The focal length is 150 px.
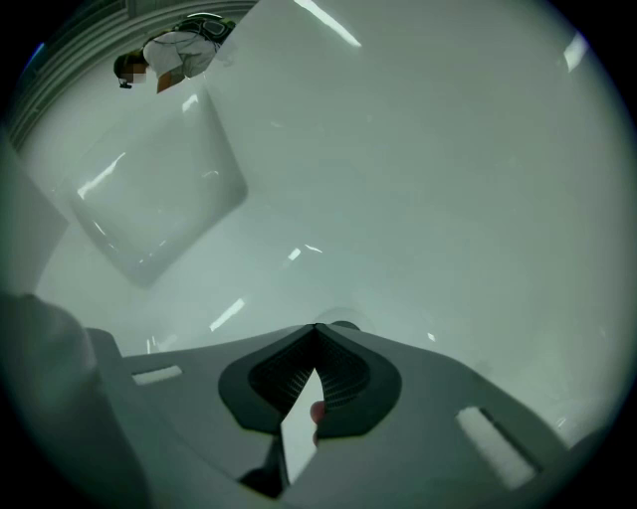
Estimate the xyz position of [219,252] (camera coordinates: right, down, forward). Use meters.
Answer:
(-0.279, 0.003, 0.377)

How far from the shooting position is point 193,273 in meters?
0.357

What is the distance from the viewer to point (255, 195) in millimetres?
433

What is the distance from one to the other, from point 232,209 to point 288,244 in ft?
0.809

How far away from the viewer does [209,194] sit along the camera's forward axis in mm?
404

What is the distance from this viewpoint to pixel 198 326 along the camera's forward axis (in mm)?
343

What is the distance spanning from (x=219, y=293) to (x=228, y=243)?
14.1 centimetres

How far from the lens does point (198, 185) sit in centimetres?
37.9

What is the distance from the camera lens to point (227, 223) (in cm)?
41.5

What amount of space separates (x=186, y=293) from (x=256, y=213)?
1.029 feet

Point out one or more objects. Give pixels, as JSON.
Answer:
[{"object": "stopper", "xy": [343, 326]}]

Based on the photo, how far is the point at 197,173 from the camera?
14.41 inches

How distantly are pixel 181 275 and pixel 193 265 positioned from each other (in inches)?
2.05

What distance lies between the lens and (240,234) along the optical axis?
15.56 inches

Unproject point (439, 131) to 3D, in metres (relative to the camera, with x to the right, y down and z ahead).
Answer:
(0.122, -0.122, 0.105)
